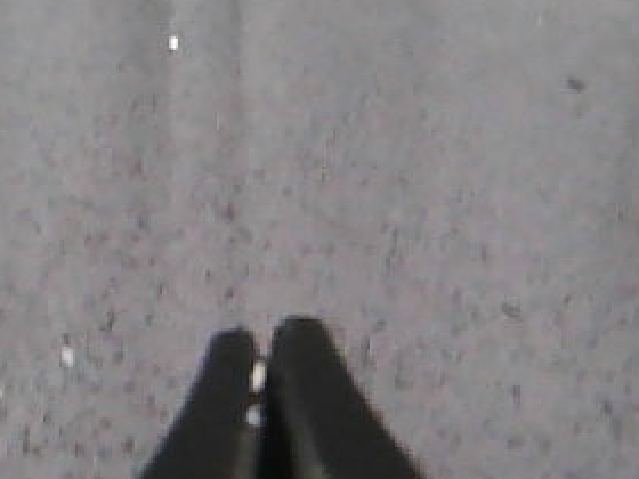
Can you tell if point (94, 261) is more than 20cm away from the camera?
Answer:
yes
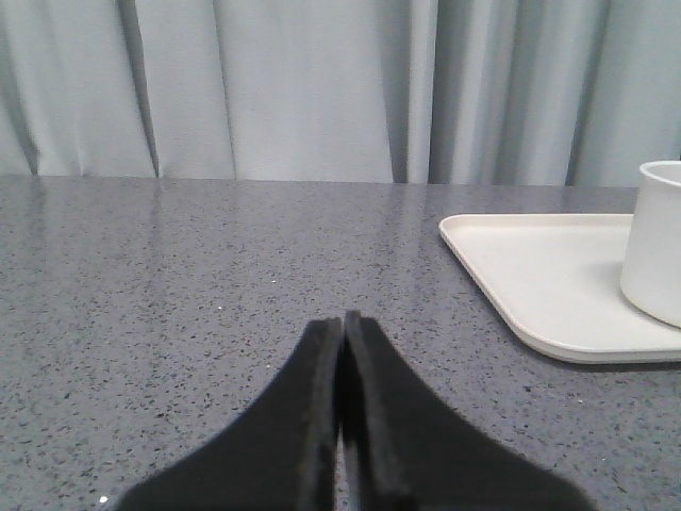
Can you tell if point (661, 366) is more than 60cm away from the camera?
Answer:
no
